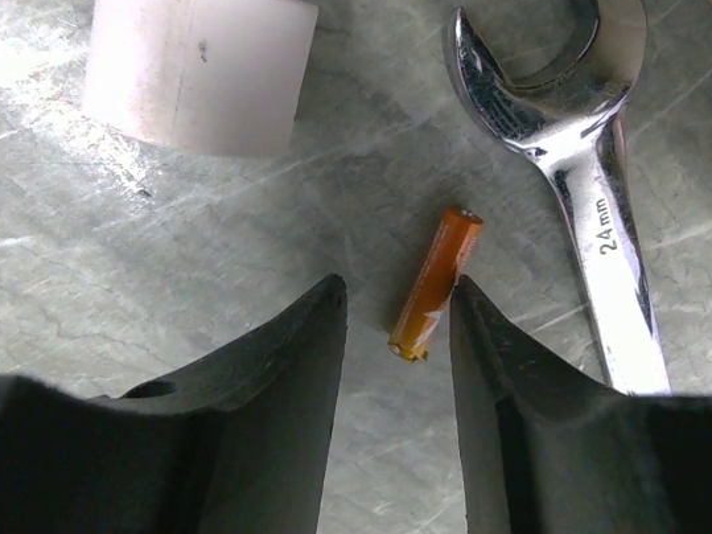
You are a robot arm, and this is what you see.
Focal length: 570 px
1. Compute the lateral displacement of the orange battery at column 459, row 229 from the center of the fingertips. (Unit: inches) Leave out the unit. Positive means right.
0.6
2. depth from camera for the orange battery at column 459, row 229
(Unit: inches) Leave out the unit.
5.7
